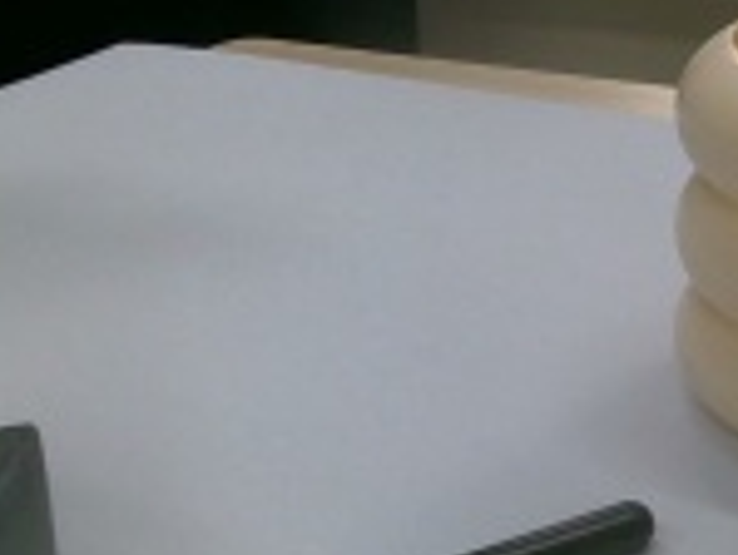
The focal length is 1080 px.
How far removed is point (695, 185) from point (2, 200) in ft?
1.17

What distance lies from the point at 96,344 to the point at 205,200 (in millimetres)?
123

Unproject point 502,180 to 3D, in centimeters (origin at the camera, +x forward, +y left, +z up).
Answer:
(46.6, -5.9, 4.1)

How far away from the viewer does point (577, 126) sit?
1.685 feet

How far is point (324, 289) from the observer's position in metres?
0.40

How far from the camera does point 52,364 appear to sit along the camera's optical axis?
1.219 ft

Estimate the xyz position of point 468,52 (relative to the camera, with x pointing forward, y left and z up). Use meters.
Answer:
(1.952, -0.182, 0.396)

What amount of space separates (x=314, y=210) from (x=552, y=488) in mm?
218

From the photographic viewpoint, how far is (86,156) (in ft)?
1.84

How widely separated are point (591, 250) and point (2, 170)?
31.0cm

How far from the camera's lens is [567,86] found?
636 mm

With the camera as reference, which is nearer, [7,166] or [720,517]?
[720,517]

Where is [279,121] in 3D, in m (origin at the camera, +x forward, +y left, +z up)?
(0.572, 0.044, 0.079)

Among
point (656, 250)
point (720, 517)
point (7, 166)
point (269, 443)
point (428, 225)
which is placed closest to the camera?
point (720, 517)

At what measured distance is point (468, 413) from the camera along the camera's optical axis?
0.31 m

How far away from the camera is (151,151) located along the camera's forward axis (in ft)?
1.84

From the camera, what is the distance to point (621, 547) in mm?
242

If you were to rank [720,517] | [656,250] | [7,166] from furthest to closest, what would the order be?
[7,166] → [656,250] → [720,517]

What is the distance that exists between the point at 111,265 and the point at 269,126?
15.8 cm

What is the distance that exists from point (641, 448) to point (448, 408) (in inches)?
2.33

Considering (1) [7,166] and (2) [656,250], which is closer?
(2) [656,250]

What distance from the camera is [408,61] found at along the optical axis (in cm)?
72.1

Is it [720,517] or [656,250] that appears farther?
[656,250]
